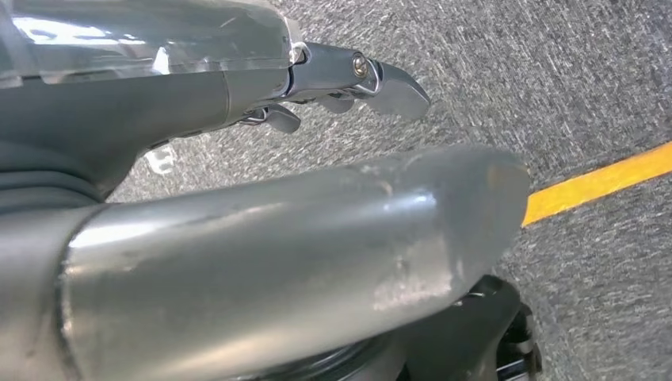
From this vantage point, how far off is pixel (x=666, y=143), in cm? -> 42.2 centimeters
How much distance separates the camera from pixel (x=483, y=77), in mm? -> 485 millimeters
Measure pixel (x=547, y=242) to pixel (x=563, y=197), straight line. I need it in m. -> 0.070 meters
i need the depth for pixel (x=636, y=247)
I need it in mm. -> 457 millimeters
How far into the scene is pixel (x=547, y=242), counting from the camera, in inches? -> 19.6 inches
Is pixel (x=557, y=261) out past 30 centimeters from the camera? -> Yes
